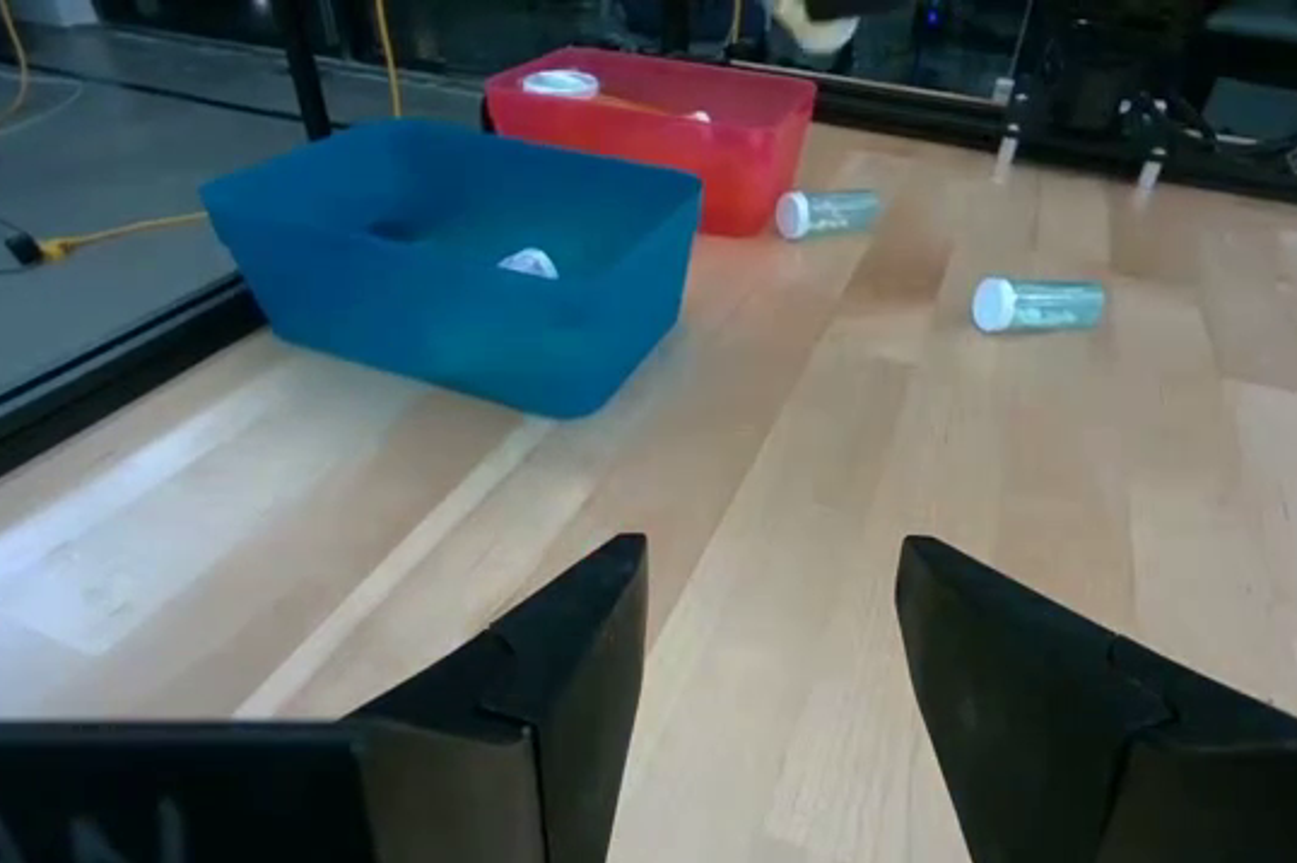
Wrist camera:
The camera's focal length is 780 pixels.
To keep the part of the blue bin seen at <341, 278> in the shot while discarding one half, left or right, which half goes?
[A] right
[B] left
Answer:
[A]
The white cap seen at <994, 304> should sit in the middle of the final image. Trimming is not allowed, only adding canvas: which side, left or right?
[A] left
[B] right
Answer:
[B]
